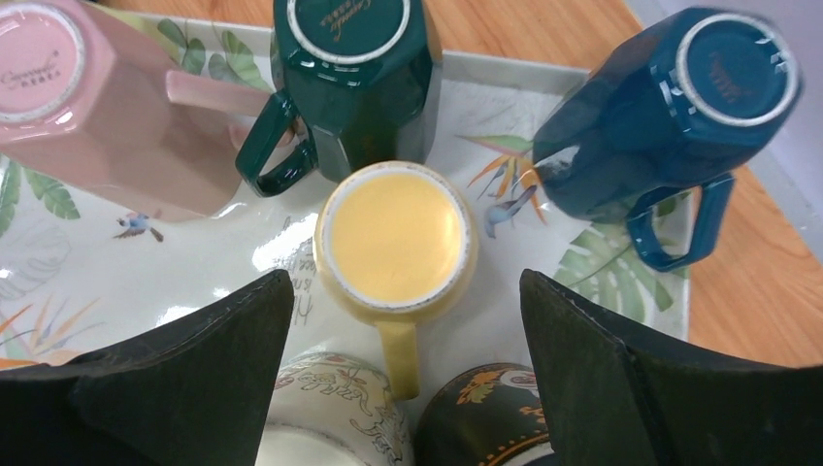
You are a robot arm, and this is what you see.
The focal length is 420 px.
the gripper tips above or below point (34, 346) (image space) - above
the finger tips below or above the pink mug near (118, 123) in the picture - below
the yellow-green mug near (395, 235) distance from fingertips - 0.8 in
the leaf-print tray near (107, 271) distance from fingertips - 8.2 in
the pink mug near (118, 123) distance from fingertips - 4.9 in
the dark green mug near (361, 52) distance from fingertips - 3.4 in
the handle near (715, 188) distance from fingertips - 6.0 in
